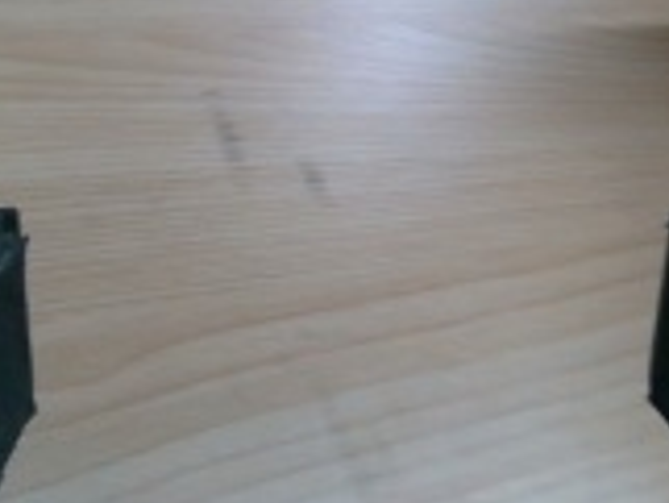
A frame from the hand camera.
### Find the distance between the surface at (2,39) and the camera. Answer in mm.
About 248 mm.

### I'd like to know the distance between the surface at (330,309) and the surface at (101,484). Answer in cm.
About 7.0 cm.

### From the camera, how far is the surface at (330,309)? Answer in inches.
About 8.7 in.

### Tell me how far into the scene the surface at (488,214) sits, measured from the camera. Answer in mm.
About 257 mm.

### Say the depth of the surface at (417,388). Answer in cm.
About 21.3 cm.

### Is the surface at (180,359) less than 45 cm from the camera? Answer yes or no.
Yes.

